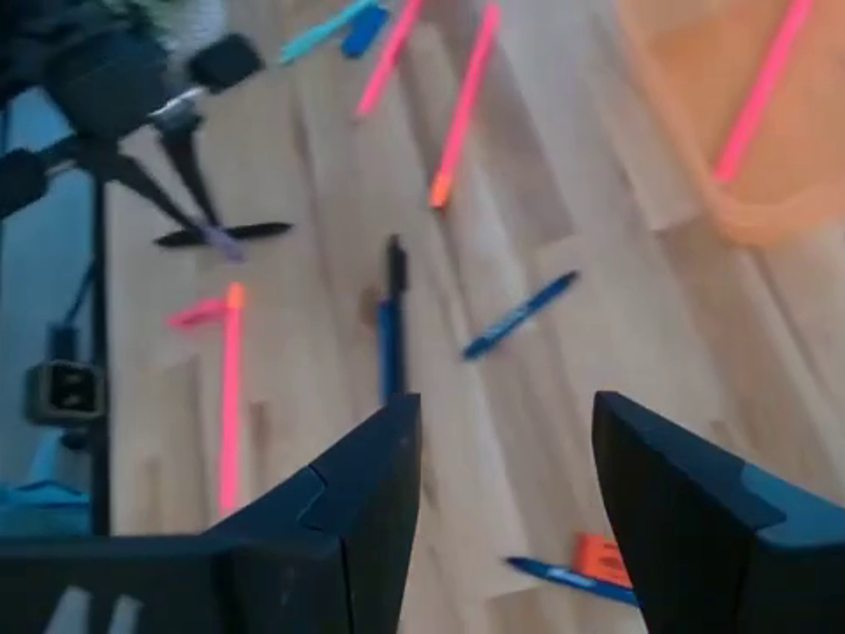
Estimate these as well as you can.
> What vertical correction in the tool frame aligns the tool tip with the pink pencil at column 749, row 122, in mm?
The up/down move of the end effector in its own frame that lines it up with the pink pencil at column 749, row 122 is 46 millimetres up.
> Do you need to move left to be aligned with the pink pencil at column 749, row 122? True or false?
False
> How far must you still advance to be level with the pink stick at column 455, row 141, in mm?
Measured along the approach axis, the fingertips are short of the pink stick at column 455, row 141 by 346 millimetres.
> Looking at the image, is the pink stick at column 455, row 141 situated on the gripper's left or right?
The lateral correction needed for the pink stick at column 455, row 141 is to the left.
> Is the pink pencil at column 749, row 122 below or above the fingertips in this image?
In the image, the pink pencil at column 749, row 122 is above the fingertips.
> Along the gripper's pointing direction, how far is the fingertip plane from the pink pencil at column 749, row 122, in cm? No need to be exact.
The forward distance from the fingertips along the tool axis to the pink pencil at column 749, row 122 is 27 centimetres.
